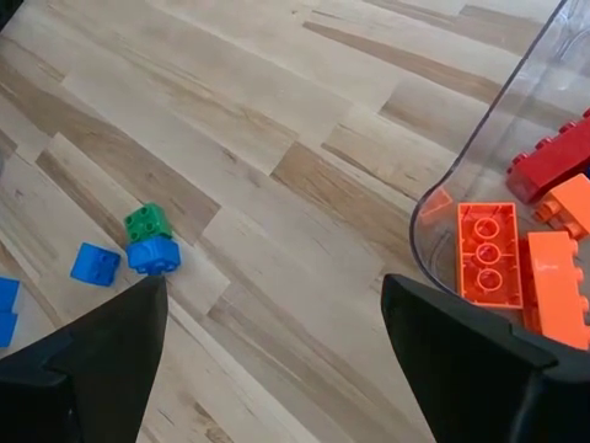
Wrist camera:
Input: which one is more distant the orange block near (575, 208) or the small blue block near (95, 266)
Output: small blue block
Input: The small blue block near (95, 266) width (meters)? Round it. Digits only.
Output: 0.04
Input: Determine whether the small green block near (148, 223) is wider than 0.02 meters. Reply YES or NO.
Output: YES
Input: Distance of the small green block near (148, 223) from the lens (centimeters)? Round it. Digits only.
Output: 35
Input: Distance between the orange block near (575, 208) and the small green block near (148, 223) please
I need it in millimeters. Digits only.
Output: 299
